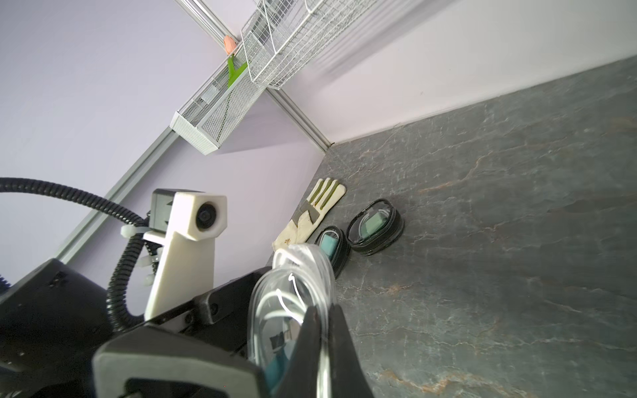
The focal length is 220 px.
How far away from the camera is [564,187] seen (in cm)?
26.2

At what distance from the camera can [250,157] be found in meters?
0.684

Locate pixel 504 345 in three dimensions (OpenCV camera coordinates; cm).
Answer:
(18.6, 14.3, 22.5)

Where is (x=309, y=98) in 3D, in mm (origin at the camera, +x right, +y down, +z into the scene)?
(-33, -280, 706)

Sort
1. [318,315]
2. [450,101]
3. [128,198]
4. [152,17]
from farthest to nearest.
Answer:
[152,17], [128,198], [450,101], [318,315]

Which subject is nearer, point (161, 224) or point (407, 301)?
point (161, 224)

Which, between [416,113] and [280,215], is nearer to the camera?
[416,113]

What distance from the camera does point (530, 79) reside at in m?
0.379

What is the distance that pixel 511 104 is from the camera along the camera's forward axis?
14.75 inches

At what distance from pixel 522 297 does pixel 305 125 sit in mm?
694

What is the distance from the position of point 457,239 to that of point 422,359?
150 mm

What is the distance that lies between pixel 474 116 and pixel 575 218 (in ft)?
0.782

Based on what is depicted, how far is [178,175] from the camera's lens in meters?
0.576

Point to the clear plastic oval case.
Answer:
[289,303]

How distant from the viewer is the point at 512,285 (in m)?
0.246

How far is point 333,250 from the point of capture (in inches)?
16.80

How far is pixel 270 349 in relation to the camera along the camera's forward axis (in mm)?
137

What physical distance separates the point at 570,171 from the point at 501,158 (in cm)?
7.8
